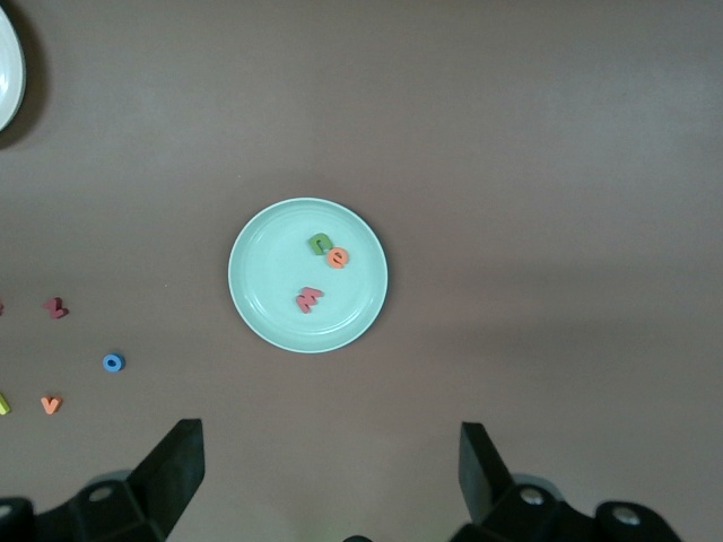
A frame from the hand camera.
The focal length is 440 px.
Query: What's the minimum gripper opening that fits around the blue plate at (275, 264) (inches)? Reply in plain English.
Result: Side to side, the width of the blue plate at (275, 264) is about 7.8 inches.
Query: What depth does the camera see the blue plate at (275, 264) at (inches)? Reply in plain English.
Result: From the lens, the blue plate at (275, 264) is about 22.1 inches away.
